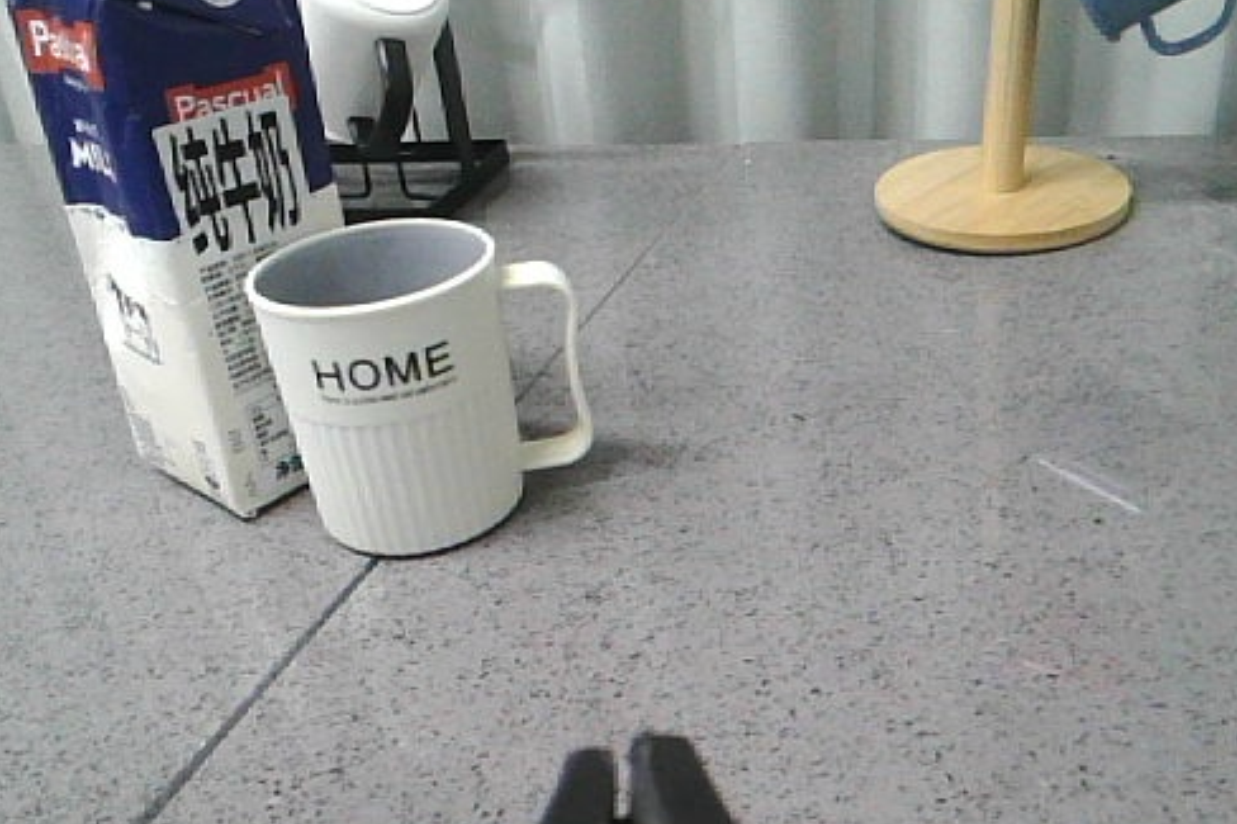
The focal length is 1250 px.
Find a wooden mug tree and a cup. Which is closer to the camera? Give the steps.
Wooden mug tree: at (1007, 196), depth: about 63.5 cm
Cup: at (376, 313), depth: about 38.3 cm
Compare the depths: 38.3 < 63.5
Closer to the camera: cup
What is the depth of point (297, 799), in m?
0.342
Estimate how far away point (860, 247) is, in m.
0.636
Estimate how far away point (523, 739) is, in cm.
35.2
